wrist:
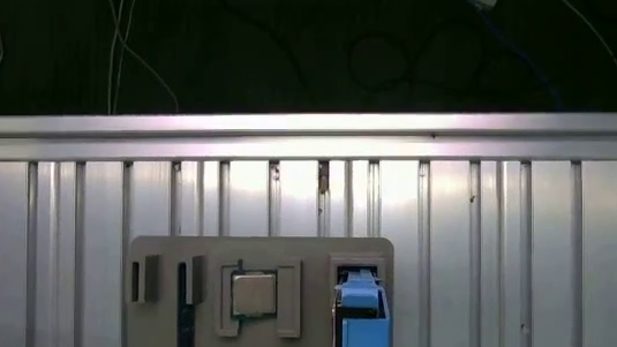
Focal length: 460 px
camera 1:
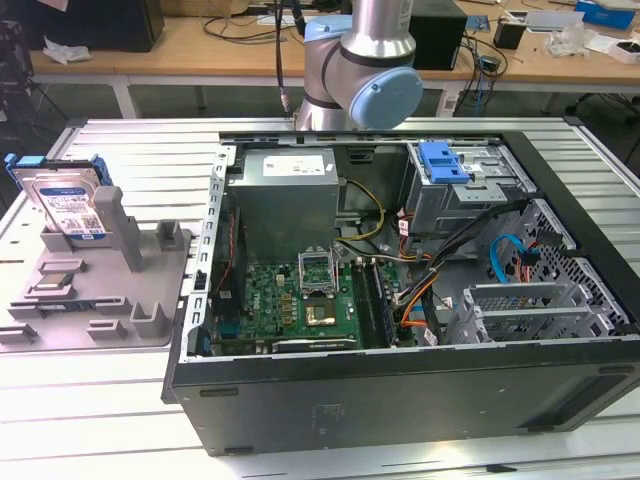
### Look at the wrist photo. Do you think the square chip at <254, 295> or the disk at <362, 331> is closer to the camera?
the disk

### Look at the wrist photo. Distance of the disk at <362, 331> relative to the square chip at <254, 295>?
roughly 6.4 in

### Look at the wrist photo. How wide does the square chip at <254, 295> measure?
roughly 1.3 in

